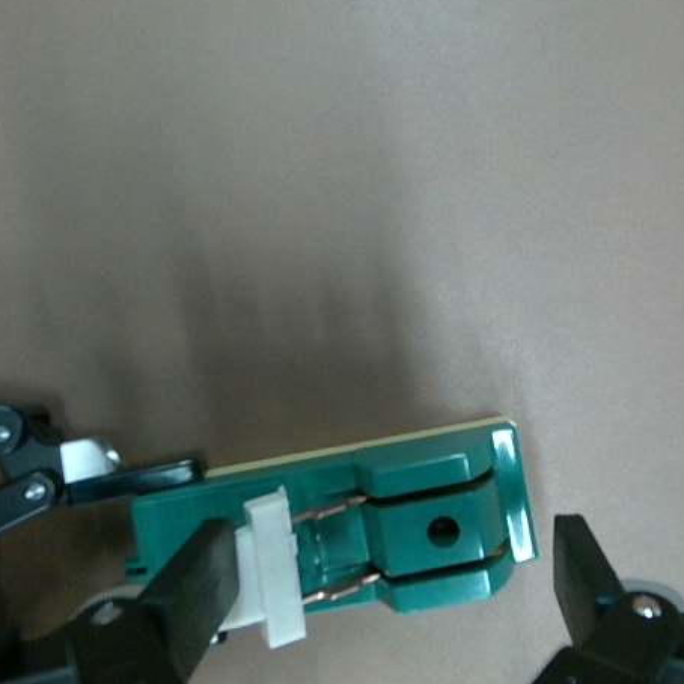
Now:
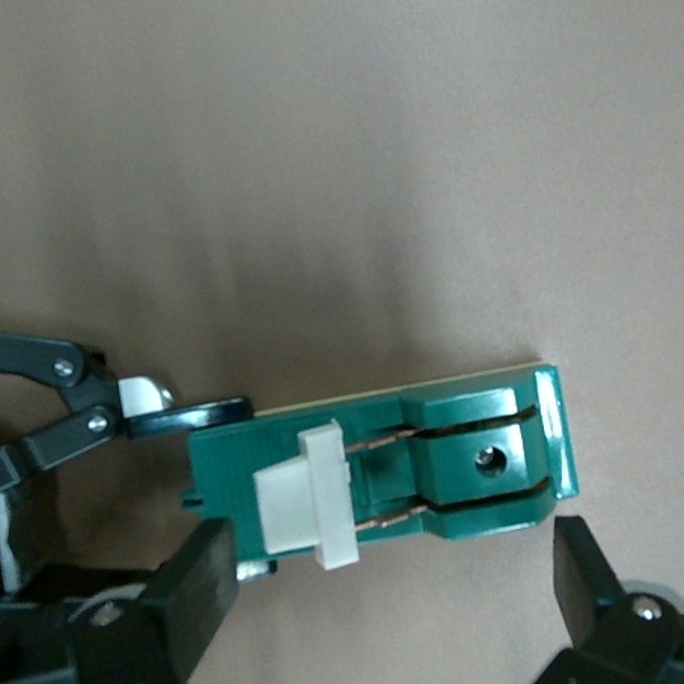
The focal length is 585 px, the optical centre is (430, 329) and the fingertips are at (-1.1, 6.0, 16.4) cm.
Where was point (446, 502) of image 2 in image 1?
[398, 574]
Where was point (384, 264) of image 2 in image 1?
[354, 313]
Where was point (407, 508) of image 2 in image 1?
[359, 578]
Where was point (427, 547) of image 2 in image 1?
[382, 614]
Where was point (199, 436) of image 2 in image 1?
[144, 501]
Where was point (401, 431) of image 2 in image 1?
[353, 497]
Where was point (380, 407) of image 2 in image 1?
[332, 471]
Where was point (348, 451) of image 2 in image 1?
[296, 521]
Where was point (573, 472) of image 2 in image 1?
[532, 534]
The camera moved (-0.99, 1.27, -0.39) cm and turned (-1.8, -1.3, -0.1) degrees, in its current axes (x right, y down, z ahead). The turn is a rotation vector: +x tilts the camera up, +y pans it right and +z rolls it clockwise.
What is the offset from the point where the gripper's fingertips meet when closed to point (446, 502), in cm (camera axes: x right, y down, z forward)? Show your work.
In image 1: (398, 574)
Lens distortion: small
Without the rotation = (398, 574) rotated by (1.8, 1.3, 0.1) degrees = (411, 552)
Disparity in y = 552 - 502 = 50 px
Pixels from centre = 552 - 329 = 223 px
Depth = (focal length * move down - pixels from centre * move ahead) / disparity = (585 * 1.27 - 223 * (-0.39)) / 50 = (742.95 - (-86.97)) / 50 = 829.92 / 50 = 16.6 cm
Right of the camera = (x - centre x) * depth / focal length = (446 - 430) * 16.6 / 585 = 0.5 cm
Down from the camera = (y - centre y) * depth / focal length = (502 - 329) * 16.6 / 585 = 4.9 cm
From the fingertips = (right, down, depth) - fingertips = (0.5, 4.9, 16.6) - (-1.1, 6.0, 16.4) = (1.6, -1.1, 0.2) cm
Would closing now pinch that exact spot? yes
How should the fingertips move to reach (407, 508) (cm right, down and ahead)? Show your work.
In image 1: (359, 578)
Lens distortion: small
Without the rotation = (359, 578) rotated by (1.8, 1.3, 0.1) degrees = (373, 556)
Disparity in y = 556 - 508 = 48 px
Pixels from centre = 556 - 329 = 227 px
Depth = (focal length * move down - pixels from centre * move ahead) / disparity = (585 * 1.27 - 227 * (-0.39)) / 48 = (742.95 - (-88.53)) / 48 = 831.48 / 48 = 17.3 cm
Right of the camera = (x - centre x) * depth / focal length = (407 - 430) * 17.3 / 585 = -0.7 cm
Down from the camera = (y - centre y) * depth / focal length = (508 - 329) * 17.3 / 585 = 5.3 cm
From the fingertips = (right, down, depth) - fingertips = (-0.7, 5.3, 17.3) - (-1.1, 6.0, 16.4) = (0.4, -0.7, 0.9) cm
Would closing now pinch that exact spot? maybe
